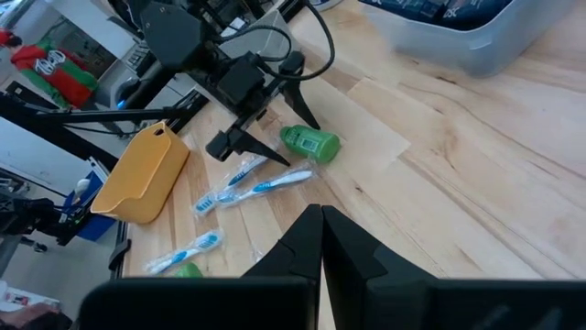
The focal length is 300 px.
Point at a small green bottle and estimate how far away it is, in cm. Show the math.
Location: (312, 142)
Edge pixels: (305, 156), (313, 129)
Span in pixels = sqrt((313 - 305)^2 + (156 - 129)^2) = 28 px
Real span ≈ 3.6 cm
Depth = focal length * real span / span in pixels = 300 * 3.6 / 28 = 38.6 cm
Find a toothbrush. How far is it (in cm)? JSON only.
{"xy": [229, 198], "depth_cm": 43.9}
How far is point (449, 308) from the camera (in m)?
0.036
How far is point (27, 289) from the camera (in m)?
3.292
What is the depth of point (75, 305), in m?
2.447
